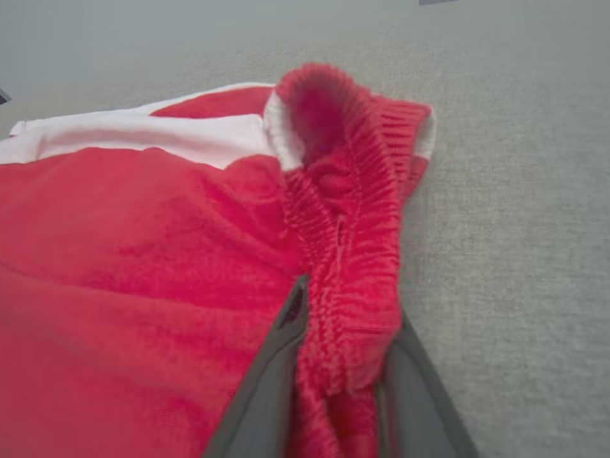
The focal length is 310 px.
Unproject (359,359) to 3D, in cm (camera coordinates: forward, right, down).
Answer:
(6.8, 1.2, 2.9)

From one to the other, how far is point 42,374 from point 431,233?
13.0 cm

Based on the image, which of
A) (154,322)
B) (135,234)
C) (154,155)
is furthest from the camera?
(154,155)

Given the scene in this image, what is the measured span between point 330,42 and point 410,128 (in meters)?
0.156

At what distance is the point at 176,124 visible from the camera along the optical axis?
0.511 ft

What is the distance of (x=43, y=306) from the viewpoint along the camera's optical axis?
0.112 metres

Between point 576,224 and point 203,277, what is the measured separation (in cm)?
11.7

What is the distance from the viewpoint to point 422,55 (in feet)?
0.574

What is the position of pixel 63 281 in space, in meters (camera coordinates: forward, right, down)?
(0.117, -0.085, 0.019)

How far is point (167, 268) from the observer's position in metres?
0.110

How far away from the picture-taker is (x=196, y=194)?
0.120 meters

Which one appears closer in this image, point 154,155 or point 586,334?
point 586,334

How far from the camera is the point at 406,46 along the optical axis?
18.9 centimetres

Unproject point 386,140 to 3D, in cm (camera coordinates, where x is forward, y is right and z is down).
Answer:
(9.9, 2.6, -2.8)

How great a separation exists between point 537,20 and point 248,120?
6.78 inches

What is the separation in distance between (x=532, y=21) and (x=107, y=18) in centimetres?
72.6

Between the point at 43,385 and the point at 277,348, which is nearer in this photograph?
the point at 277,348

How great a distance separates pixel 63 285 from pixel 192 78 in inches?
7.76

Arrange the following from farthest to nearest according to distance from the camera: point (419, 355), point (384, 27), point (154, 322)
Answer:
point (384, 27)
point (154, 322)
point (419, 355)

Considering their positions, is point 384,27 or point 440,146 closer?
point 440,146

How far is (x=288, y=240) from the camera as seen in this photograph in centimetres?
10.4

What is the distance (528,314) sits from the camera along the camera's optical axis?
7.6cm

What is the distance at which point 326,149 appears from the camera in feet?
0.338
